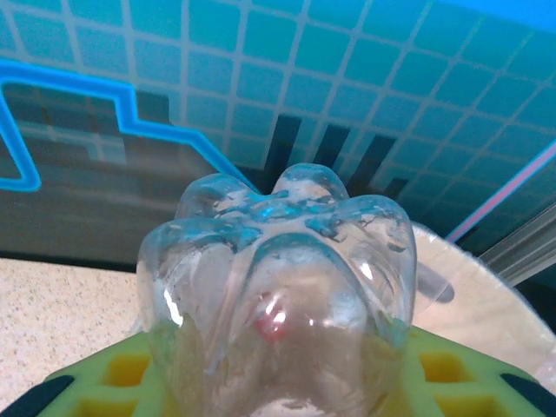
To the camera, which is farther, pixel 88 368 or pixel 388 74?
pixel 388 74

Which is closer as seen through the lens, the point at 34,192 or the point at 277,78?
the point at 277,78

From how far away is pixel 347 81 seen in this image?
254 millimetres

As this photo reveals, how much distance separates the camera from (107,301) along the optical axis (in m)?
0.442

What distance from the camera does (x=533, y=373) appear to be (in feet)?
0.709

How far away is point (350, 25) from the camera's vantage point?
22.3 cm

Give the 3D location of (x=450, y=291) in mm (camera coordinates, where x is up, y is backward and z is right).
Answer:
(-61, -261, 132)

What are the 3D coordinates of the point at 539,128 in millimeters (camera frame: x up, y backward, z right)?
(70, -282, 218)

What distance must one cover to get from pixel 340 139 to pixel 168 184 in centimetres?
17.7

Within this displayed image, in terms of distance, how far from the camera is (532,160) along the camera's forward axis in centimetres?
31.0

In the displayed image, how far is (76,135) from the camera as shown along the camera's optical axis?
0.971 feet

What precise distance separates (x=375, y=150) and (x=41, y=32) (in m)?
0.269

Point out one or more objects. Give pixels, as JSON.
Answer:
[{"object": "clear plastic bottle", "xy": [278, 295]}]

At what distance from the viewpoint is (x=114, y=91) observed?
0.263 meters

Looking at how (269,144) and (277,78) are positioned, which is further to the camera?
(269,144)

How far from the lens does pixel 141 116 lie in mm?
281

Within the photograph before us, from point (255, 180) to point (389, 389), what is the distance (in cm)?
28.9

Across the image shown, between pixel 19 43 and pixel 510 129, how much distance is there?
1.251 feet
